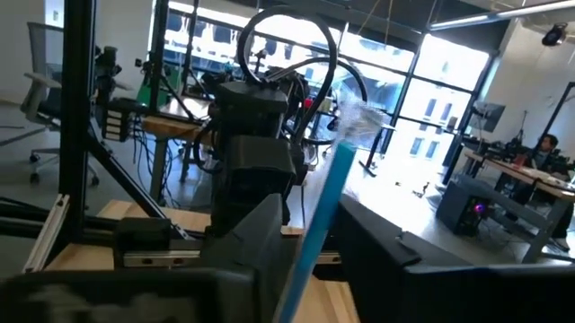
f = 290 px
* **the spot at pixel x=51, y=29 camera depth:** 2.16 m.
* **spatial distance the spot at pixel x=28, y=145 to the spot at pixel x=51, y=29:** 1.21 m.
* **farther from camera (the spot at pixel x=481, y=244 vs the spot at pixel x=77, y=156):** The spot at pixel x=481, y=244.
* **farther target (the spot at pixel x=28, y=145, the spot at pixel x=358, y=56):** The spot at pixel x=358, y=56.
